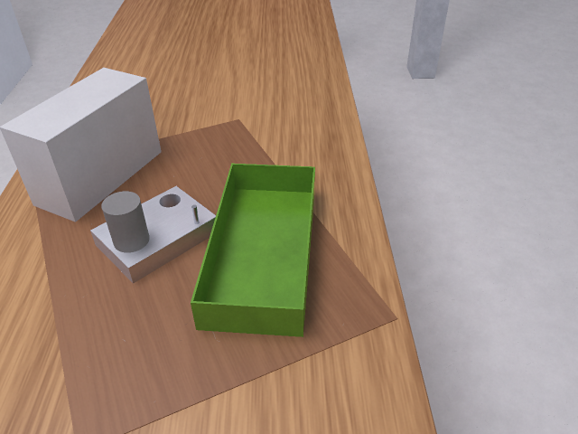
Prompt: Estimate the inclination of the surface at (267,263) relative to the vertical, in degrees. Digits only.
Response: 90

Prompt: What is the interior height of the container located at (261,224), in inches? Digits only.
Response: 2

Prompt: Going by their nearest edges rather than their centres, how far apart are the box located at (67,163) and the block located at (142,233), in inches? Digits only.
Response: 3

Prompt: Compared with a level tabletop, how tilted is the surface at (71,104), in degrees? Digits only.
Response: 0

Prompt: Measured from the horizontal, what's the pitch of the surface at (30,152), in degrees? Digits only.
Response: 90

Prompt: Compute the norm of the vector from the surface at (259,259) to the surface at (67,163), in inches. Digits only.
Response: 13

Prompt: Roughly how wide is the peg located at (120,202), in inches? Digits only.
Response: 2

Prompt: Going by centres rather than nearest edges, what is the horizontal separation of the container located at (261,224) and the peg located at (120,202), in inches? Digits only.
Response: 7

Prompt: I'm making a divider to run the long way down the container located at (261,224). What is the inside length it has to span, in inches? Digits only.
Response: 11

